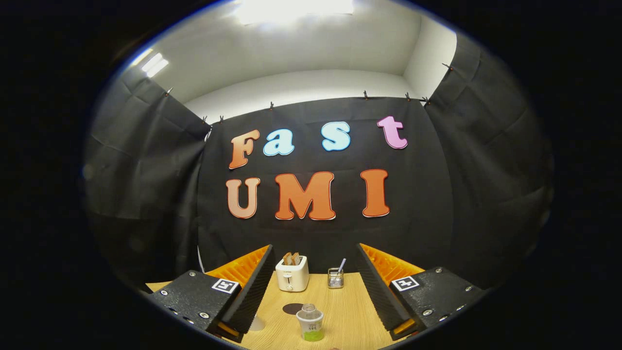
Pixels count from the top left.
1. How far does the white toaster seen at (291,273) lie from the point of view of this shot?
About 55.2 cm.
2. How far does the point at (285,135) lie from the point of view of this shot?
About 105.5 cm.
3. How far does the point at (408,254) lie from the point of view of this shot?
About 70.0 cm.
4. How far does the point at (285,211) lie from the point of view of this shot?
About 88.8 cm.
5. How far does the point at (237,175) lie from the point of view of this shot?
About 103.9 cm.
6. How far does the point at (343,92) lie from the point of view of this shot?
About 162.5 cm.
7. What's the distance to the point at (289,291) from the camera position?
About 52.1 cm.
